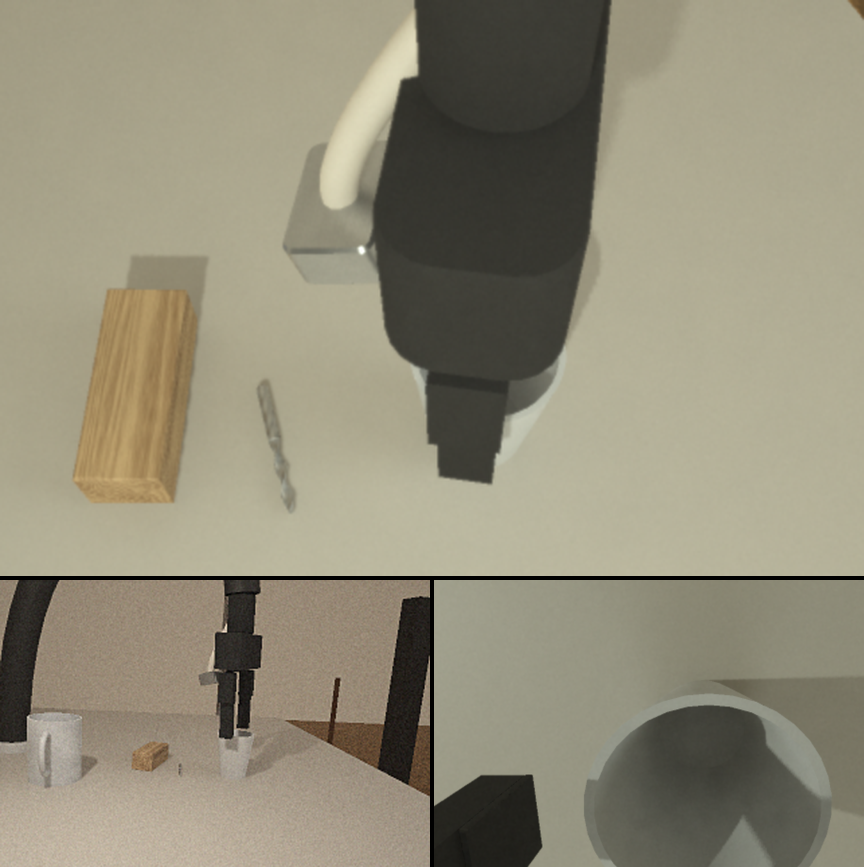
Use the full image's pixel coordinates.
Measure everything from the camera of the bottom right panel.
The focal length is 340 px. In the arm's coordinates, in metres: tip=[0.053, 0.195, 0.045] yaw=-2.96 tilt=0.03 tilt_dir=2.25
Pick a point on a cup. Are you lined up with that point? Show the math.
Cup: pixel (708, 802)
Spot straight below the gripper: (699, 726)
Gap right in the image ≈ 0.004 m
Gap up in the image ≈ -0.027 m
Image right, in the arm's axes = (cos(yaw), sin(yaw)) = (cos(-2.96), sin(-2.96)) = (-0.984, -0.181)
Image up, in the arm's axes = (-sin(yaw), cos(yaw)) = (0.181, -0.984)
Move = gap right × image right + gap up × image up = 0.004 × (-0.984, -0.181) + (-0.027) × (0.181, -0.984) = (-0.009, 0.026) m
New position = tip + move = (0.053, 0.195) + (-0.009, 0.026) = (0.044, 0.221) m
Distance to move = √((-0.009)² + 0.026²) = 0.028 m
Lined up (within 0.02 m)? 0.028 ≥ 0.02, so no
